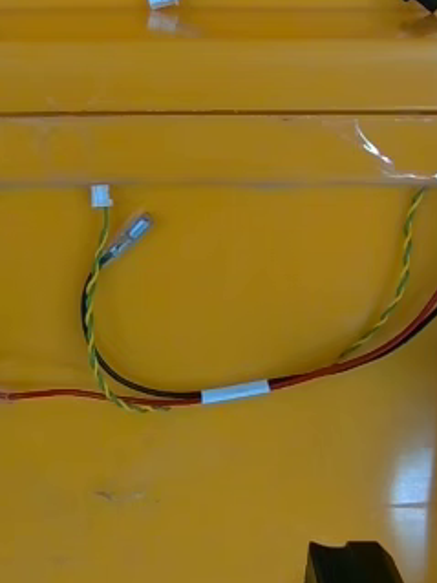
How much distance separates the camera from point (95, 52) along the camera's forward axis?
0.473ft

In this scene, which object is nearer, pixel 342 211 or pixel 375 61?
pixel 375 61

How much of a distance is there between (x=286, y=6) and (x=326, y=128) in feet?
0.224

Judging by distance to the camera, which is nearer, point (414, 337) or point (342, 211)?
point (342, 211)

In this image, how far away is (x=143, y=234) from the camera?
0.228m

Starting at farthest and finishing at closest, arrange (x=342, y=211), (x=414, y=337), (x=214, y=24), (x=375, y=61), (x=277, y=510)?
(x=277, y=510)
(x=414, y=337)
(x=342, y=211)
(x=214, y=24)
(x=375, y=61)

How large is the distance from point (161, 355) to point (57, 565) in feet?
0.312

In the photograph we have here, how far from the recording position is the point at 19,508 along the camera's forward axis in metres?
0.263

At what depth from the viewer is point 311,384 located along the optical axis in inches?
10.07

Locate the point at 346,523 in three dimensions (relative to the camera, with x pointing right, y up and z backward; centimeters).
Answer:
(4.6, -8.4, -28.1)

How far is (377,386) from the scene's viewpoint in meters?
0.259

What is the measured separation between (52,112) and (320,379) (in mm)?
144

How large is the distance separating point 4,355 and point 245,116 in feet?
0.425

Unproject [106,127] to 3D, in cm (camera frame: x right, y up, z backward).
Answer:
(-2.4, 3.5, -15.1)

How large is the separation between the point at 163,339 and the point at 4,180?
102mm

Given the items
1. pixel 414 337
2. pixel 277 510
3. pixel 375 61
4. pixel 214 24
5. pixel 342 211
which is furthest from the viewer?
pixel 277 510

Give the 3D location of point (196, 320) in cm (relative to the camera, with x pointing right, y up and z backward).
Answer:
(-0.8, -0.9, -24.1)

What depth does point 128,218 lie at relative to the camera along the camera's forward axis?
8.86 inches

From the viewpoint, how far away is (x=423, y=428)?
0.268m

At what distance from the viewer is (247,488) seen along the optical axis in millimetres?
270

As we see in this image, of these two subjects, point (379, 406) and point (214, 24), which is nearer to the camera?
point (214, 24)

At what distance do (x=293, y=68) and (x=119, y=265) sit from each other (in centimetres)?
10.1

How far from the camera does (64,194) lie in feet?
0.722
